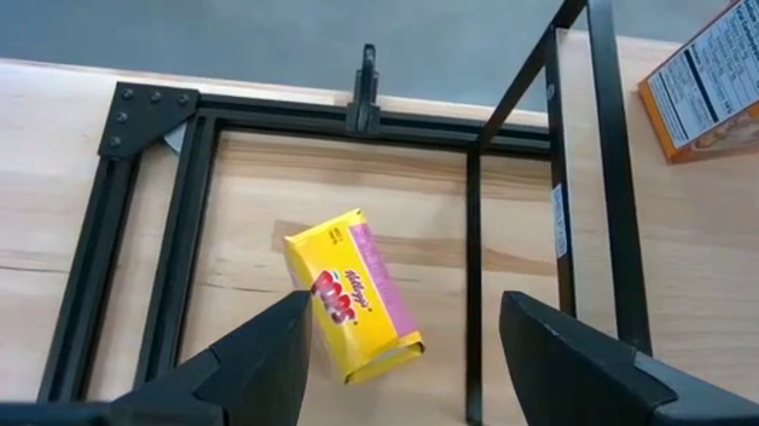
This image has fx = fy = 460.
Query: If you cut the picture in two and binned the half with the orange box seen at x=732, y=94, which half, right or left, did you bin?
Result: right
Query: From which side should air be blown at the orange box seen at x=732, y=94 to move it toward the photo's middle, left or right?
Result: right
